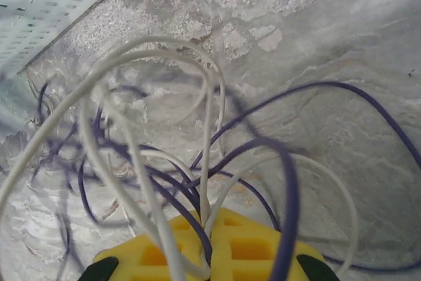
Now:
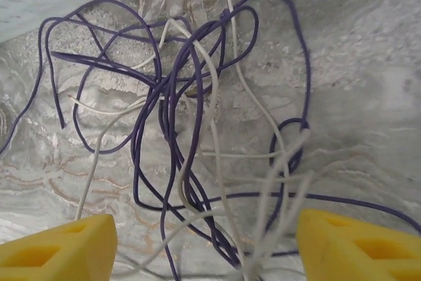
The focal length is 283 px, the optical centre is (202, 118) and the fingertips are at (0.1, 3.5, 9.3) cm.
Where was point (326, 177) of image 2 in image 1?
[319, 94]
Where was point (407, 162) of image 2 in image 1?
[404, 56]
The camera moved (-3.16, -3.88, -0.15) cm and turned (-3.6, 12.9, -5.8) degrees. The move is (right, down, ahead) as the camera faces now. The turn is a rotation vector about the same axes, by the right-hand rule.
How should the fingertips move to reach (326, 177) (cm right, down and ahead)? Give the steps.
In image 1: (319, 94)
Lens distortion: small
Without the rotation = (319, 94) rotated by (3.6, -12.9, 5.8) degrees = (253, 86)
Shift in y = 86 - 177 = -91 px
Pixels from centre = 86 - 118 = -32 px
Depth = (focal length * move down - pixels from centre * move ahead) / shift = (283 * (-3.88) - (-32) * (-0.15)) / (-91) = (-1098.04 - 4.8) / (-91) = -1102.84 / (-91) = 12.1 cm
Right of the camera = (x - centre x) * depth / focal length = (326 - 202) * 12.1 / 283 = 5.3 cm
Down from the camera = (y - centre y) * depth / focal length = (177 - 118) * 12.1 / 283 = 2.5 cm
From the fingertips = (right, down, depth) - fingertips = (5.3, 2.5, 12.1) - (0.1, 3.5, 9.3) = (5.2, -1.0, 2.8) cm
Is that point where the fingertips would close? no
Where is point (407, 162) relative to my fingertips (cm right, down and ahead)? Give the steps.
In image 1: (404, 56)
Lens distortion: small
Without the rotation = (404, 56) rotated by (3.6, -12.9, 5.8) degrees = (327, 61)
Shift in y = 61 - 162 = -101 px
Pixels from centre = 61 - 118 = -57 px
Depth = (focal length * move down - pixels from centre * move ahead) / shift = (283 * (-3.88) - (-57) * (-0.15)) / (-101) = (-1098.04 - 8.55) / (-101) = -1106.59 / (-101) = 11.0 cm
Right of the camera = (x - centre x) * depth / focal length = (407 - 202) * 11.0 / 283 = 8.0 cm
Down from the camera = (y - centre y) * depth / focal length = (162 - 118) * 11.0 / 283 = 1.7 cm
From the fingertips = (right, down, depth) - fingertips = (8.0, 1.7, 11.0) - (0.1, 3.5, 9.3) = (7.9, -1.8, 1.7) cm
Is that point where the fingertips would close? no
